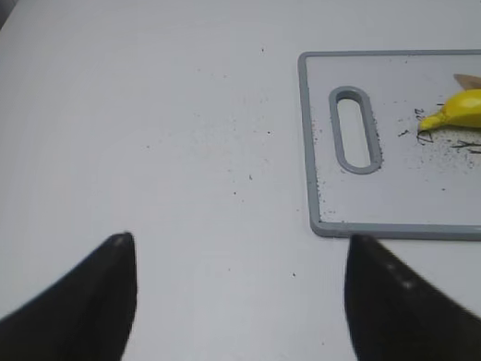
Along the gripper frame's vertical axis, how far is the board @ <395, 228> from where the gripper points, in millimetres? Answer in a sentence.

In gripper coordinates, the vertical correction needed to align with the board @ <395, 228> is 115 mm down.

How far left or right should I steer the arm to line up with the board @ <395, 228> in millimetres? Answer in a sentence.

Taken left-right from the claw, the board @ <395, 228> is located 127 mm to the right.

